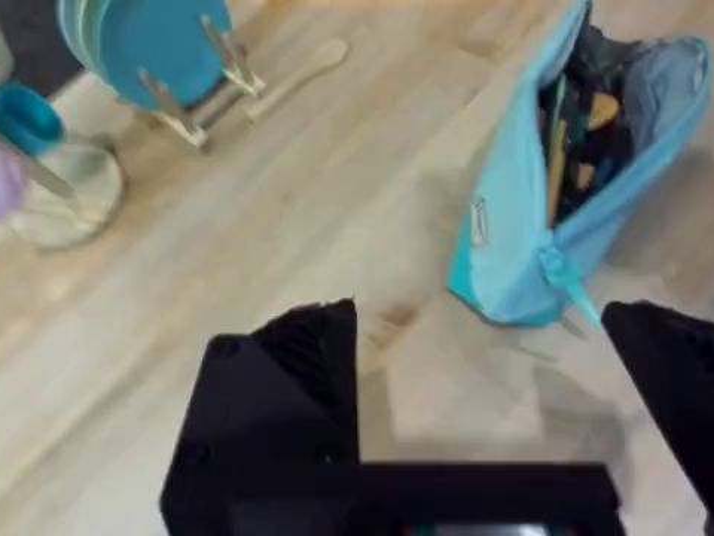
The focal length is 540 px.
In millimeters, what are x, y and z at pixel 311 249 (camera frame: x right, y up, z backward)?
(-35, 15, -422)

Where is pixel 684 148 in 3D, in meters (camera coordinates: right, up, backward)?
(0.249, 0.091, -0.412)

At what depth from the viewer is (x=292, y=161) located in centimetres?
45.6

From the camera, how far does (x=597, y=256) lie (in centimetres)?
35.6

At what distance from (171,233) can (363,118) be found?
187 millimetres

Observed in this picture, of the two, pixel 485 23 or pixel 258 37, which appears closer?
pixel 485 23

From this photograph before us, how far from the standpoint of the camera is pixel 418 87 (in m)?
0.466

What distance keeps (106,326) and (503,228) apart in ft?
1.005

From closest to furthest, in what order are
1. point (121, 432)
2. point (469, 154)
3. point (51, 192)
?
point (121, 432)
point (469, 154)
point (51, 192)

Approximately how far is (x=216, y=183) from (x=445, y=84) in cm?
21.2

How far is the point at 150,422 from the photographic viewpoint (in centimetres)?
38.8

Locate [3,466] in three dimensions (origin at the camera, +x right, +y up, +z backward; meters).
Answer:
(-0.255, -0.143, -0.390)

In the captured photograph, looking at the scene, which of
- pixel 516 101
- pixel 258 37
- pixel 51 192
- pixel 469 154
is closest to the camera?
pixel 516 101

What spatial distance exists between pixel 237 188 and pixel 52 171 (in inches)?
6.63

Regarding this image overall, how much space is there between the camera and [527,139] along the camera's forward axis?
0.332m

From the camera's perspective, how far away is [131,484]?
0.374m

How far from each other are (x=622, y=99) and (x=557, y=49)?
8.6 cm

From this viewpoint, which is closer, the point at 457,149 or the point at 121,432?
the point at 121,432

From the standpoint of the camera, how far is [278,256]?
1.391 ft

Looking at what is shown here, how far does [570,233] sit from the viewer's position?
0.301 m

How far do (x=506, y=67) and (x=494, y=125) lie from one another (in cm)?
5.9

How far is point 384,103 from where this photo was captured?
465mm
